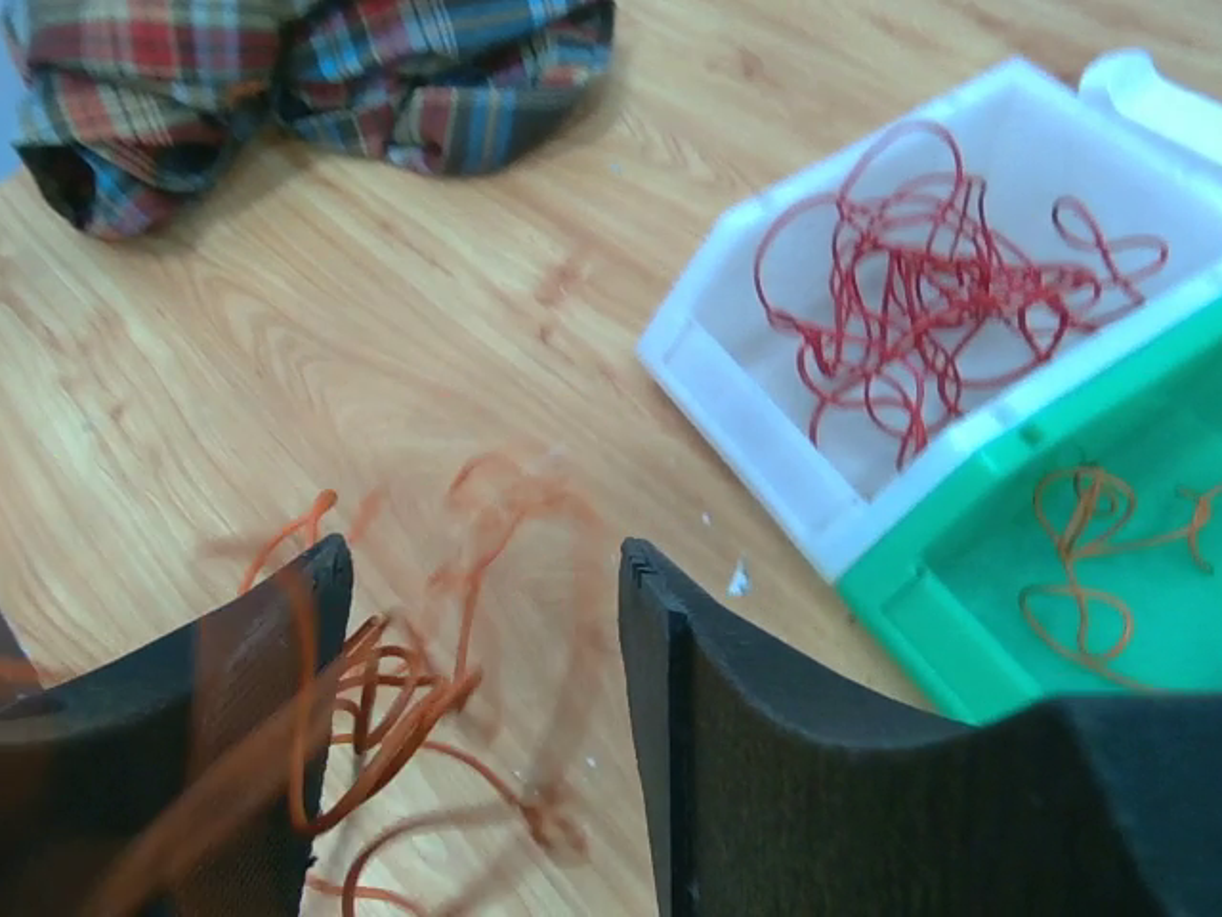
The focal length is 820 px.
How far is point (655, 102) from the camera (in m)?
0.449
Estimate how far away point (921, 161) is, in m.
0.309
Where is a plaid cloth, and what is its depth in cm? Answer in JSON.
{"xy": [428, 85], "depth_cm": 43.0}
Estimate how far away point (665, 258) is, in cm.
39.4
